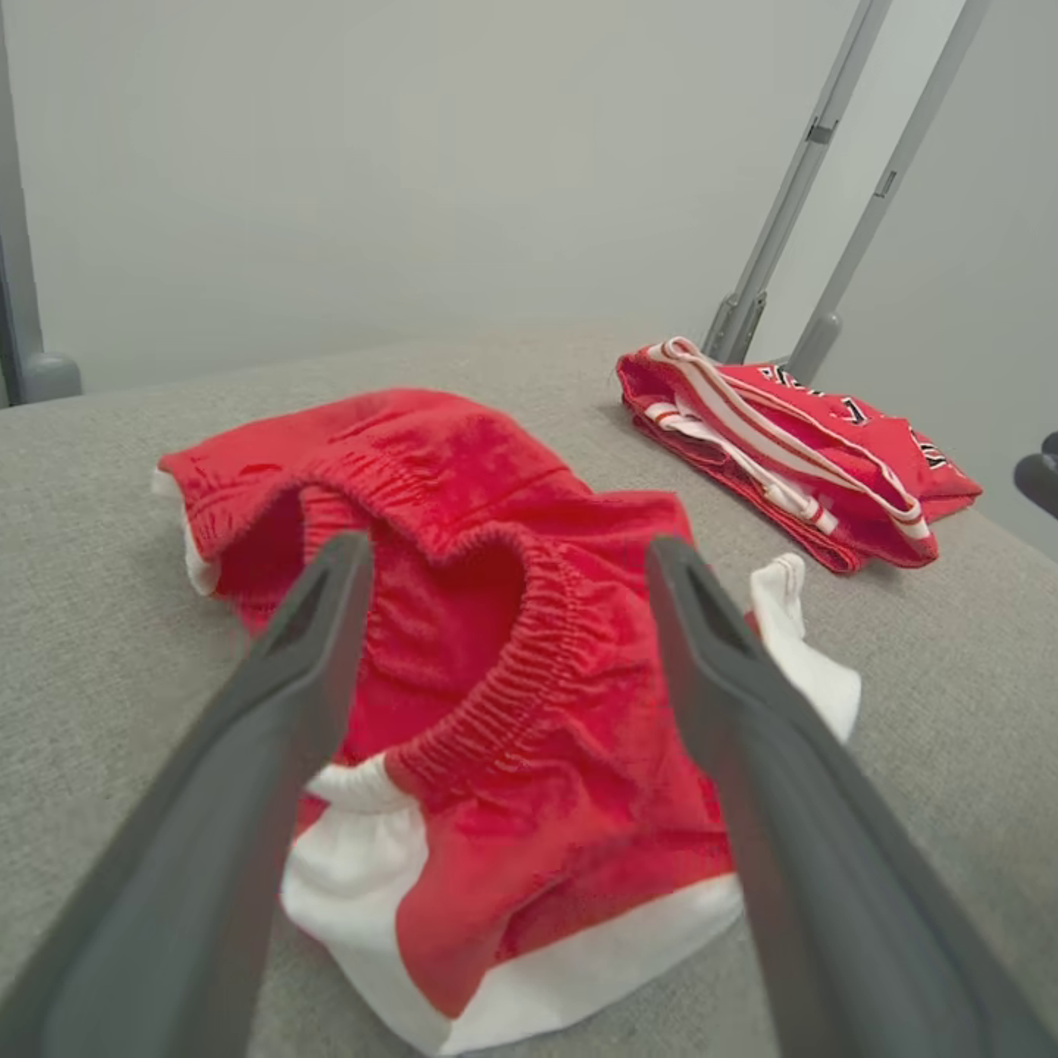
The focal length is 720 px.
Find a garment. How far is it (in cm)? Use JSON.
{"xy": [808, 453], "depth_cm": 35.5}
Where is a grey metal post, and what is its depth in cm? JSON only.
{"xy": [731, 332], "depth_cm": 123.0}
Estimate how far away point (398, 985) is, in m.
0.14
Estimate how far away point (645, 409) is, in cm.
40.3
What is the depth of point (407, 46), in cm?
59.7
